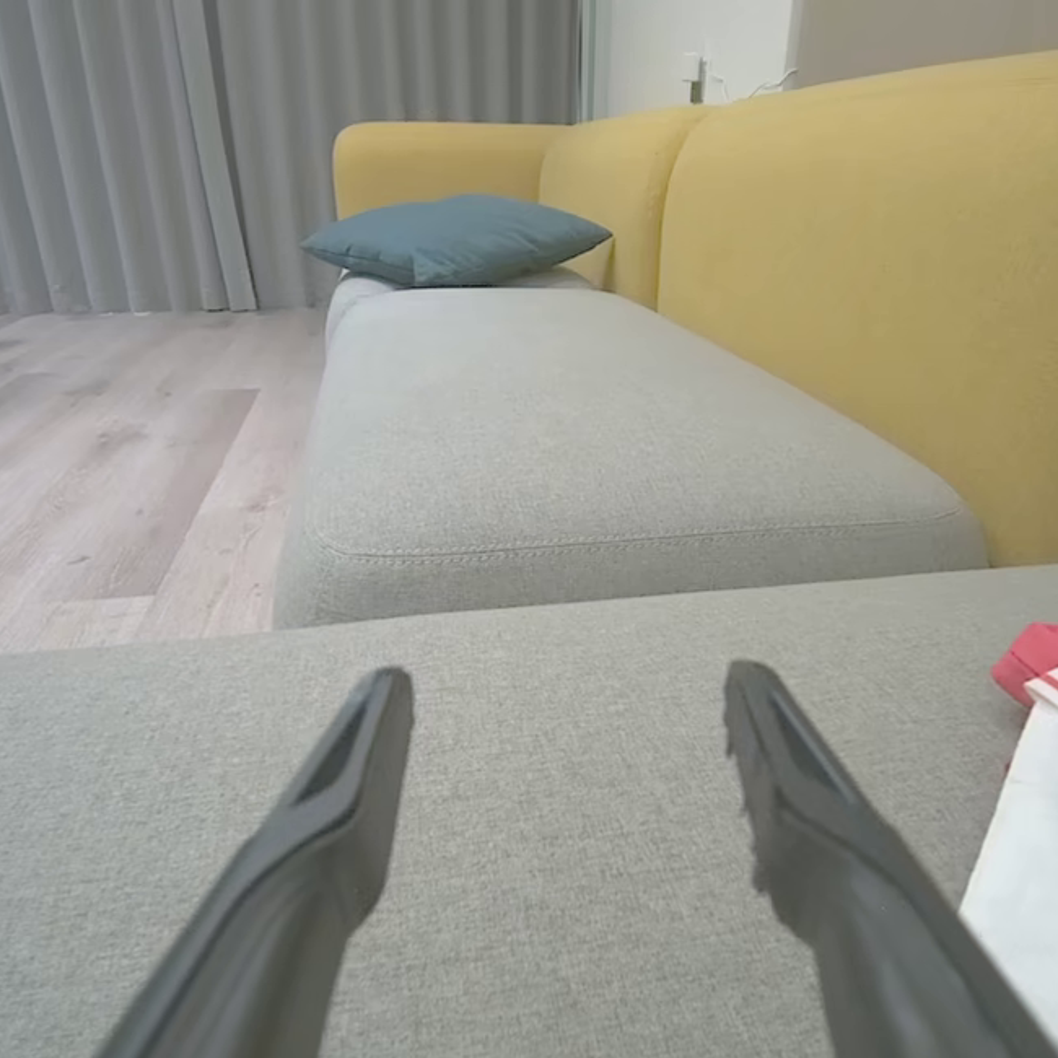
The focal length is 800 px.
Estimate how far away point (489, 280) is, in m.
1.533
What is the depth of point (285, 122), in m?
3.072
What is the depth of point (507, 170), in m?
2.489
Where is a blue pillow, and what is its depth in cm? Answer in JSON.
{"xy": [466, 238], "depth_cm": 151.3}
